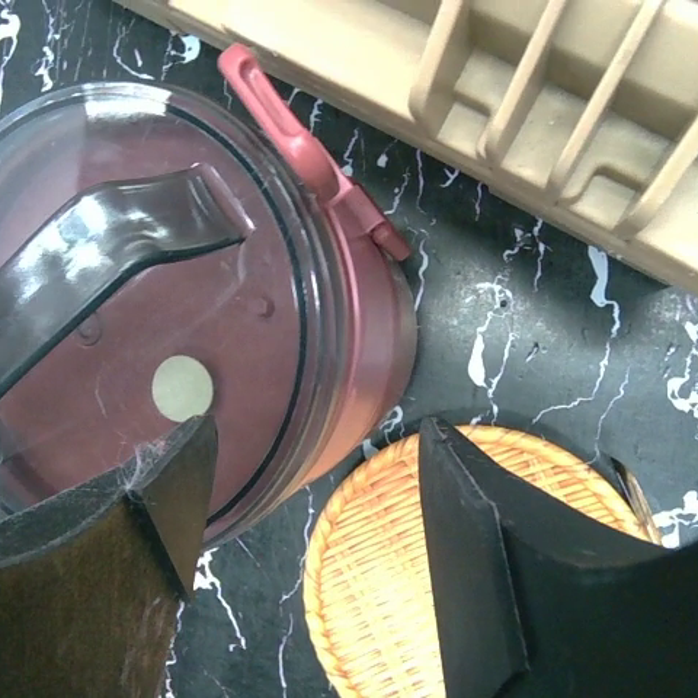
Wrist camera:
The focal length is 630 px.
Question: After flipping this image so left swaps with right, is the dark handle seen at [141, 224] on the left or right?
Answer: right

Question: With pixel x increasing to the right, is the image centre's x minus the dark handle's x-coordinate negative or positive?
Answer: positive

